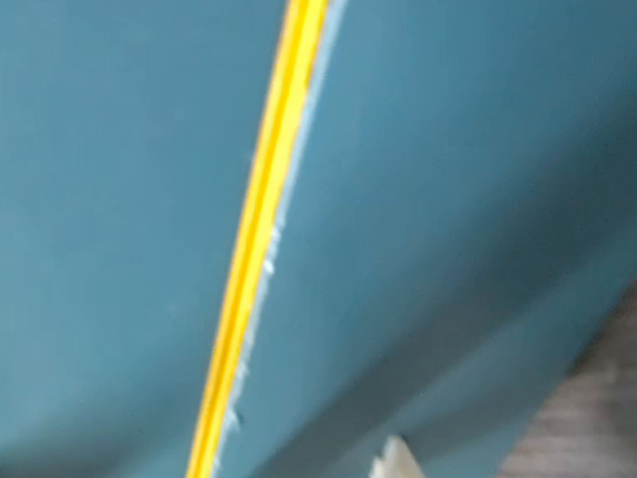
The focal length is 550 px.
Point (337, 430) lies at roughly 9.7 centimeters from the camera.
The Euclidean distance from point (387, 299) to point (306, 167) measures 2.7 centimeters.
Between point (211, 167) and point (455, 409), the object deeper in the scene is point (455, 409).
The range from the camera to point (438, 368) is 9.4 centimeters.
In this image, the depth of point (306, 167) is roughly 6.3 centimeters.
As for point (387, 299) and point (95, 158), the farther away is point (387, 299).
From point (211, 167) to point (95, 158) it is 1.2 centimeters.
